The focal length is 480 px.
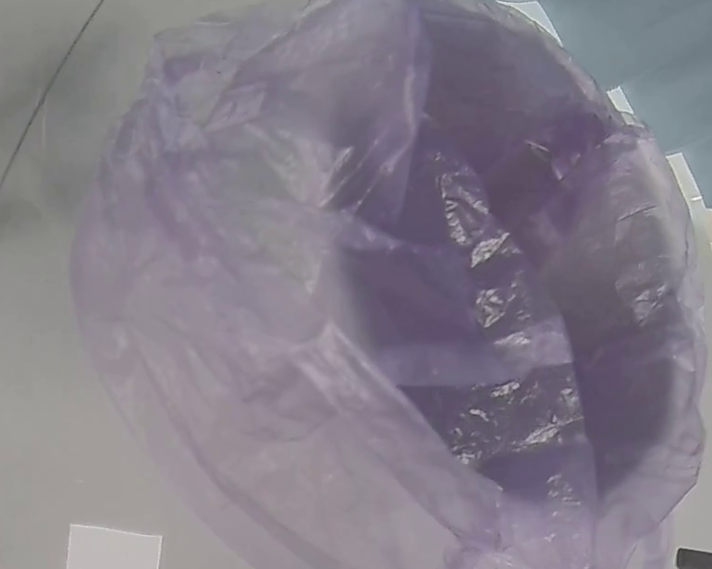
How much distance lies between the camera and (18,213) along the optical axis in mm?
299

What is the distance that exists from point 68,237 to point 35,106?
10.6 cm

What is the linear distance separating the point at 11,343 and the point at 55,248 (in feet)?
0.226

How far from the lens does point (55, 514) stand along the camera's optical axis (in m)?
0.266

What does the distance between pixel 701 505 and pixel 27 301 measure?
93.8 cm

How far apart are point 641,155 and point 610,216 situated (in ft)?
0.106

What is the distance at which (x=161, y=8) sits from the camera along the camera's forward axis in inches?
15.09

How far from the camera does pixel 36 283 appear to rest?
29.7 centimetres

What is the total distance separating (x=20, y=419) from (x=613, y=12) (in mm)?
781

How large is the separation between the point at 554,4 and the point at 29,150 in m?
0.666

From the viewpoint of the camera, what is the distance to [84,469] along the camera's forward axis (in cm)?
28.2

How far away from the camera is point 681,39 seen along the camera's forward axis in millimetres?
520

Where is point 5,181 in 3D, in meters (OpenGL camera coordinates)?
(-0.244, 0.078, -0.299)

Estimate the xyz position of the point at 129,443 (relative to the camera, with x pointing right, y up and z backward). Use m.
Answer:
(-0.156, -0.103, -0.302)

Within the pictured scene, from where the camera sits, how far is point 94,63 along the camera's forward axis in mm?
346

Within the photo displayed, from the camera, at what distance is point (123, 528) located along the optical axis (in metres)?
0.283

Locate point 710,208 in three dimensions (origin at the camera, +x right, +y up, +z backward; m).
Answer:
(0.737, 0.187, -0.852)

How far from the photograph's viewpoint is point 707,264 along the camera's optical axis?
2.610 ft
